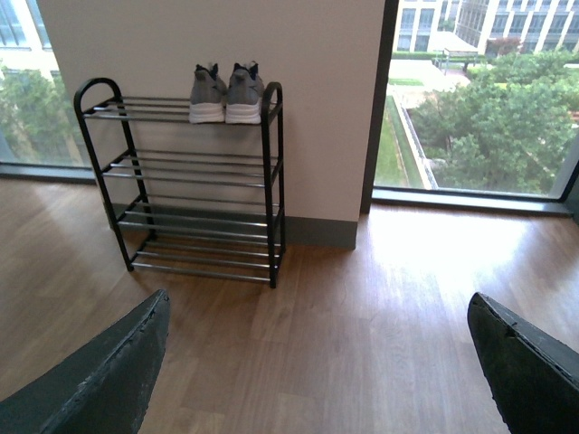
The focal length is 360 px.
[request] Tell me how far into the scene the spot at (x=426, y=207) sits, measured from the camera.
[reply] 1.46 metres
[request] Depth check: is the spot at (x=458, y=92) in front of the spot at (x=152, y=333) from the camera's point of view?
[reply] nope
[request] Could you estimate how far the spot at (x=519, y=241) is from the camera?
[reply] 1.29 metres
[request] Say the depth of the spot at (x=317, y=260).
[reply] 1.20 metres
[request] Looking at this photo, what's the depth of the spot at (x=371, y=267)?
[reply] 1.18 metres
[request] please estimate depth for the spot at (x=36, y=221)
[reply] 1.39 metres
